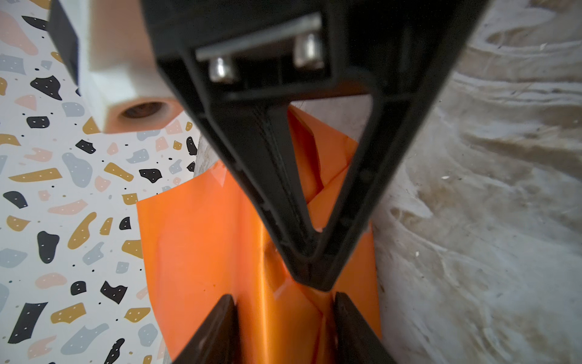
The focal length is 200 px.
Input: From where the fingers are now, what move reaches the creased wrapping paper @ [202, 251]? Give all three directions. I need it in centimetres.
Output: Left: 5.2 cm / up: 0.0 cm / forward: 3.3 cm
